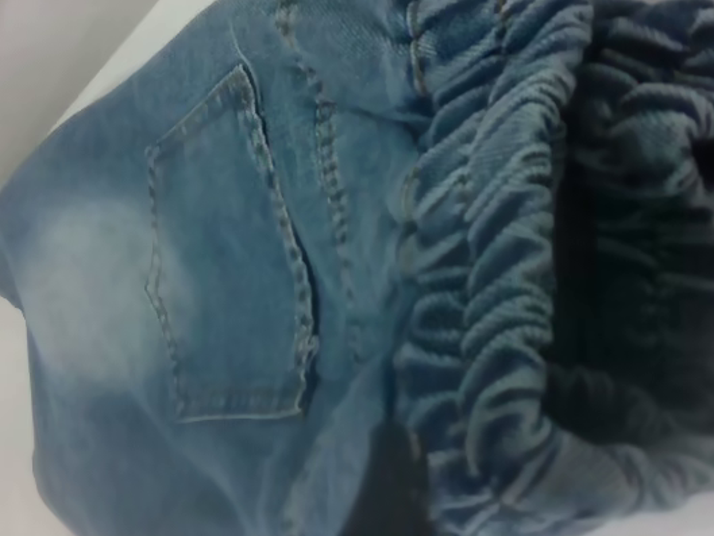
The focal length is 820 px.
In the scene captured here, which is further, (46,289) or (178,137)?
(46,289)

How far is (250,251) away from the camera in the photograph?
28.7 cm

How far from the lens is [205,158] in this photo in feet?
0.98

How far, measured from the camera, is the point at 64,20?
0.51m

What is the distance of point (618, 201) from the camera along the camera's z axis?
0.546ft

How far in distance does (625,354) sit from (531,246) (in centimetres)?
4.7

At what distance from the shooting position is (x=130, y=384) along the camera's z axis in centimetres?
38.1

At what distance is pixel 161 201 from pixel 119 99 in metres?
0.05

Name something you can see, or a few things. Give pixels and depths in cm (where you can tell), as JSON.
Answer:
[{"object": "gathered waistband", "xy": [501, 266]}, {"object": "back pocket", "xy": [231, 266], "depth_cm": 29.9}]

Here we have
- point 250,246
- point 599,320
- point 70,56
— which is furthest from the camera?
point 70,56

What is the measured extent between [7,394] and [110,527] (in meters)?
0.37

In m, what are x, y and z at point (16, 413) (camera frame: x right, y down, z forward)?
(-0.291, 0.125, 0.699)

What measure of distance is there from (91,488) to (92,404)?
44 millimetres

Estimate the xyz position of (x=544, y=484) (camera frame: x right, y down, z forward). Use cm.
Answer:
(2.8, 3.2, 12.5)

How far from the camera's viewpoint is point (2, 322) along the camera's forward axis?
27.98 inches

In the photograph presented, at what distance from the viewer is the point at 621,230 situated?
6.63 inches

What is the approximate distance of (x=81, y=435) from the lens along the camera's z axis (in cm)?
42.4

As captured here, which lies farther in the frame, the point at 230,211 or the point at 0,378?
the point at 0,378
